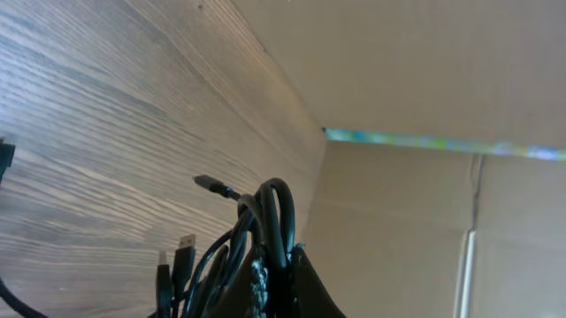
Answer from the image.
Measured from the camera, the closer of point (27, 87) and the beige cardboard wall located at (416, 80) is point (27, 87).
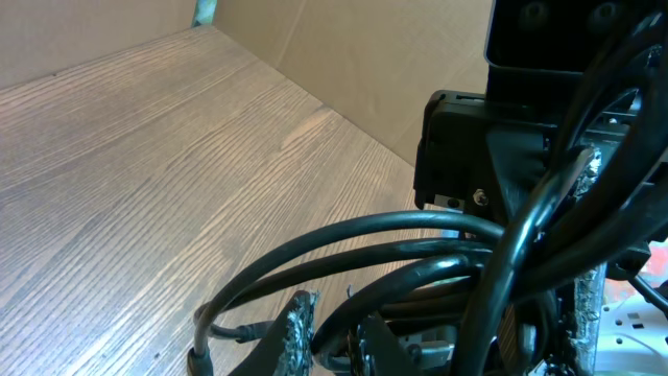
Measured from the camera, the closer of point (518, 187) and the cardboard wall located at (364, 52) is point (518, 187).
